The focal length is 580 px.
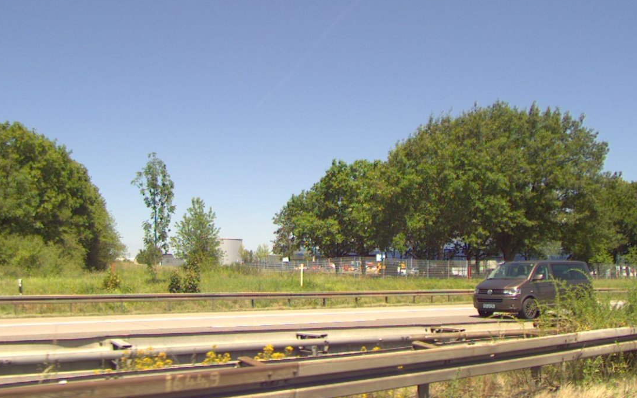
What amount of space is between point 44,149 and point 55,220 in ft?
19.5

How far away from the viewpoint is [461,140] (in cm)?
5552

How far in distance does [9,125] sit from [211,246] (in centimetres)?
1894

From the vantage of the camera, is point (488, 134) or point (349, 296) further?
point (488, 134)

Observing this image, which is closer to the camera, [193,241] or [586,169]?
[193,241]

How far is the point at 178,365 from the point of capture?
13.3 ft

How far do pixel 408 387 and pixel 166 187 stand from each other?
2685 centimetres

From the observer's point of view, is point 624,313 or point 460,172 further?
point 460,172

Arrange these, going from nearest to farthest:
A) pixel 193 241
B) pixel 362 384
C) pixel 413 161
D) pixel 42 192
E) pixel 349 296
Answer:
pixel 362 384
pixel 349 296
pixel 42 192
pixel 193 241
pixel 413 161

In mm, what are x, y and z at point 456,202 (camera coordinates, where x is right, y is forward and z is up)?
(12569, 55505, -445)

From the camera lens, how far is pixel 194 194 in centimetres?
5226

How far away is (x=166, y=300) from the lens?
86.8 feet

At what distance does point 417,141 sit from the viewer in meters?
56.3

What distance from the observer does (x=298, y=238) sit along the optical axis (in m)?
77.7

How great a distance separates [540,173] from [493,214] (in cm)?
819

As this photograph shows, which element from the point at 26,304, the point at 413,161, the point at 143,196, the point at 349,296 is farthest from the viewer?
the point at 413,161

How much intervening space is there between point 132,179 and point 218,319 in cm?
1565

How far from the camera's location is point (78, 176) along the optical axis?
6253cm

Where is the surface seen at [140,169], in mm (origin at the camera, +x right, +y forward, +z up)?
(-9586, 30575, 1574)

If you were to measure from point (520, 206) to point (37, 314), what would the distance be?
46550mm

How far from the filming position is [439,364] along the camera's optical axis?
5.21 m

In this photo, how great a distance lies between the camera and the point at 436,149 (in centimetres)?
5481

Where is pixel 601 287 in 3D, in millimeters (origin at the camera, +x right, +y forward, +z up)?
(4059, 8843, -1250)
